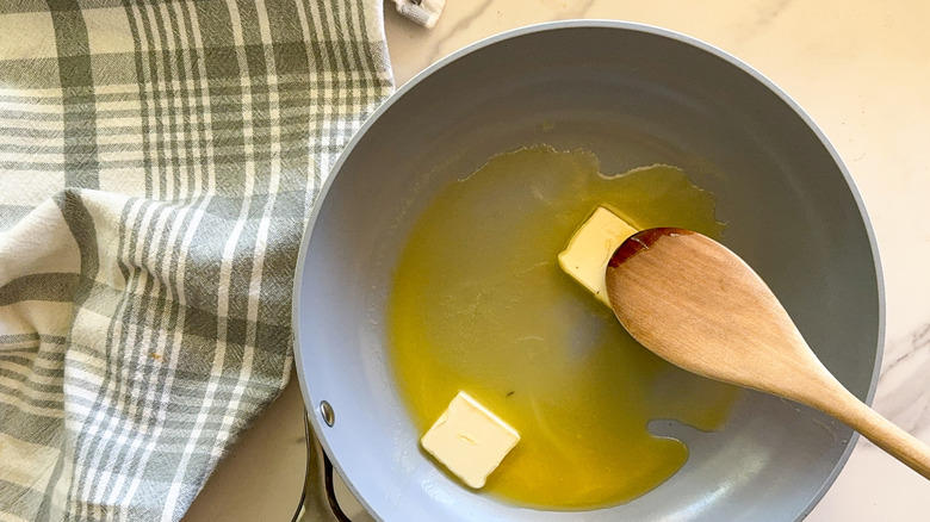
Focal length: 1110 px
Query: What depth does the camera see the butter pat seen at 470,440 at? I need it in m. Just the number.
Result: 0.502
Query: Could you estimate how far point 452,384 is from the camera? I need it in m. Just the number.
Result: 0.519
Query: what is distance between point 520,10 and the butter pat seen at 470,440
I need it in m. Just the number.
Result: 0.199
